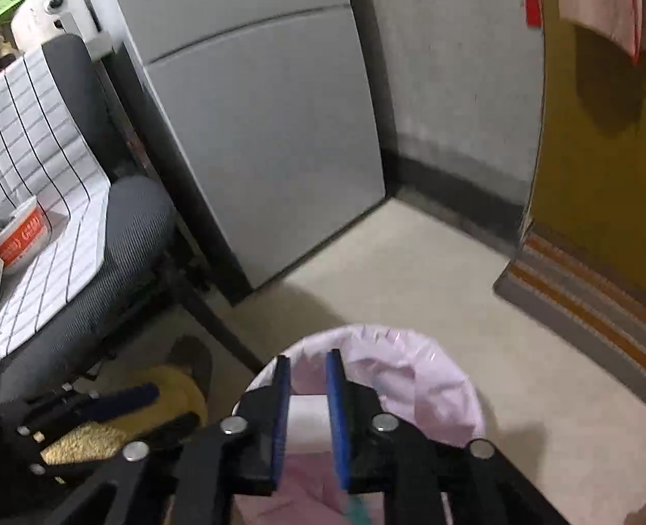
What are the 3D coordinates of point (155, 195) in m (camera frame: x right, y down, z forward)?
(-0.179, -0.076, 0.303)

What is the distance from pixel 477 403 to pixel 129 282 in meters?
0.337

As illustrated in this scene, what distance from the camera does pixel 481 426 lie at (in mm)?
242

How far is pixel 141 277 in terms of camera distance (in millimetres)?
238

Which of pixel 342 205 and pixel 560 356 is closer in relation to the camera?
pixel 560 356

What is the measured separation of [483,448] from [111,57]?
783 millimetres

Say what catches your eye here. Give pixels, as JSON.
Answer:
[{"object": "small teal scrap", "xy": [357, 512]}]

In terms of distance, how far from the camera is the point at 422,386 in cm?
31.3

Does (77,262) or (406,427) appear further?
(77,262)

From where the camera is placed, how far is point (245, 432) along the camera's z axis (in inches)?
2.75

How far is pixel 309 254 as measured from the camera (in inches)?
34.49

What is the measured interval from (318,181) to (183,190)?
0.321 m

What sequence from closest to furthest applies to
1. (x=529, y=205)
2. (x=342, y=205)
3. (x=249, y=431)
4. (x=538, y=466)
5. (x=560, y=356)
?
(x=249, y=431) → (x=538, y=466) → (x=560, y=356) → (x=529, y=205) → (x=342, y=205)

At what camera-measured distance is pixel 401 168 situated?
0.950m

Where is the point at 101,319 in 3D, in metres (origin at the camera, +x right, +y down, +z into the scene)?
(-0.183, 0.044, 0.211)

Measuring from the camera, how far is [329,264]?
0.832m

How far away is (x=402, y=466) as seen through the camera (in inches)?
2.30

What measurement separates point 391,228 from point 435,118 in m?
0.337
